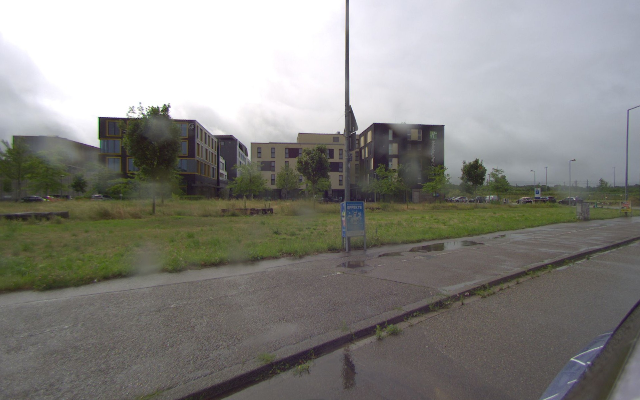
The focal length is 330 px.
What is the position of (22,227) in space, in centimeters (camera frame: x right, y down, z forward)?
(-1229, 126, 1389)

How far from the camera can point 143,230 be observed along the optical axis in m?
12.6

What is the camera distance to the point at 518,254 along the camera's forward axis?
8003 mm

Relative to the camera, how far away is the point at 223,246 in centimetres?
840

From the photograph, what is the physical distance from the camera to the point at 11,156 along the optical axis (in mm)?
29911

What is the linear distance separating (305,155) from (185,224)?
13.8 meters

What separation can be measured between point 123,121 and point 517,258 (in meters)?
19.5

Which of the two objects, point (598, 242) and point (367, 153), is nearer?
point (598, 242)

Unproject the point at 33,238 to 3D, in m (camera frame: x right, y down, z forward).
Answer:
(-8.61, 1.24, 10.08)

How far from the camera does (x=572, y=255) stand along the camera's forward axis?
26.5ft

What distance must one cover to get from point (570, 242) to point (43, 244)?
1532 centimetres

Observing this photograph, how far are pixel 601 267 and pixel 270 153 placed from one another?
72.2m

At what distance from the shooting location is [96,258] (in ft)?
21.7

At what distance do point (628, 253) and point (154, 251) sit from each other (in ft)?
40.2

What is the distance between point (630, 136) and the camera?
26188mm

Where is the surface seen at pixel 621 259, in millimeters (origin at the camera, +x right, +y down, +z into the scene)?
(7494, 1484, 8108)

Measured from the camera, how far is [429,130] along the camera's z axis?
231 ft

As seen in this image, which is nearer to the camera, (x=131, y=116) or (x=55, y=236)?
(x=55, y=236)

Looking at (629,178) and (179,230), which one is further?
(629,178)

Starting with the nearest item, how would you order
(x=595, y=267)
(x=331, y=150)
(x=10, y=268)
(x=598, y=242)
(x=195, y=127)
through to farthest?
(x=10, y=268)
(x=595, y=267)
(x=598, y=242)
(x=195, y=127)
(x=331, y=150)

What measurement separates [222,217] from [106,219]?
601cm

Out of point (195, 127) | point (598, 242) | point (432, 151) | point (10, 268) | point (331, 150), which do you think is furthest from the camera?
point (331, 150)

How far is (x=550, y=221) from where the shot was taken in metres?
17.6
